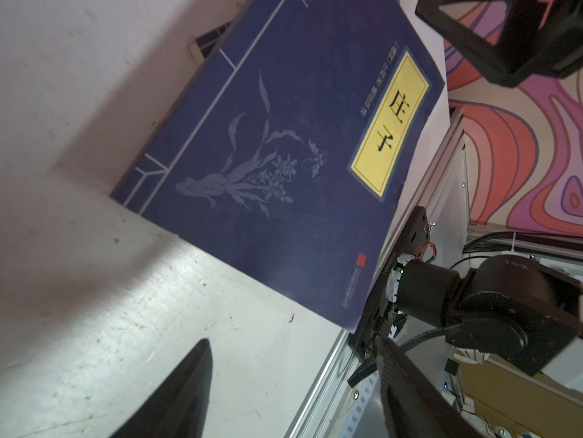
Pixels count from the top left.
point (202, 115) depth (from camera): 11 cm
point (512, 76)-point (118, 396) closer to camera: Point (118, 396)
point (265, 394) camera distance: 19 cm
